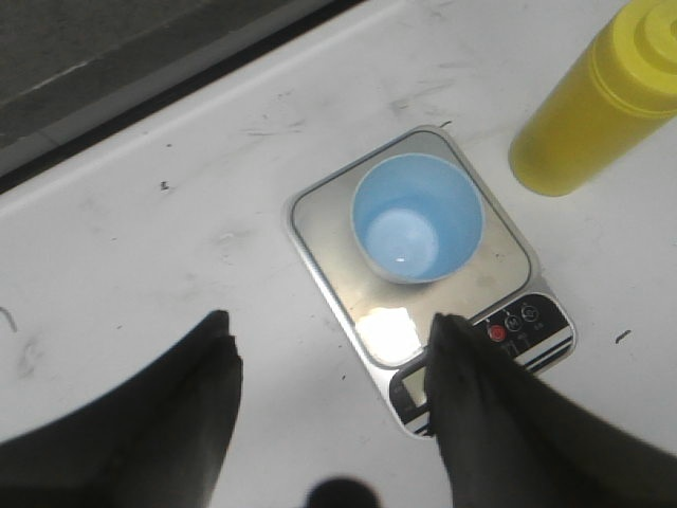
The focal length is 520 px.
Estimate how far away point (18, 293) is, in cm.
40.1
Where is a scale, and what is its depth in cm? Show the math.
Location: (499, 290)
Edge pixels: (342, 326), (515, 227)
Size in the image = √((515 - 342)² + (326 - 227)²) = 199 px
True size ≈ 14.3 cm
Depth = focal length · true size / size in the image = 520 · 14.3 / 199 = 37.4 cm
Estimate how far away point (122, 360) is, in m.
0.39
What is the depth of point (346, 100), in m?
0.44
